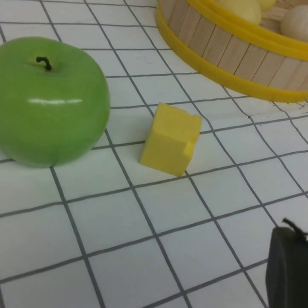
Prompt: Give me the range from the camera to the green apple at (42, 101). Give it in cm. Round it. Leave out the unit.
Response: 21

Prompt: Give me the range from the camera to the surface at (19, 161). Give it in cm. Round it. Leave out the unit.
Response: 24

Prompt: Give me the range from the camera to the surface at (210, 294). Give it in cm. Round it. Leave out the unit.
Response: 23

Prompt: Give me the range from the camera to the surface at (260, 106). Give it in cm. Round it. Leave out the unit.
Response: 38

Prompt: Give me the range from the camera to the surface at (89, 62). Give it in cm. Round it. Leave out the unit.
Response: 24

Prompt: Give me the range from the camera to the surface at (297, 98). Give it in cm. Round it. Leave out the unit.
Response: 40

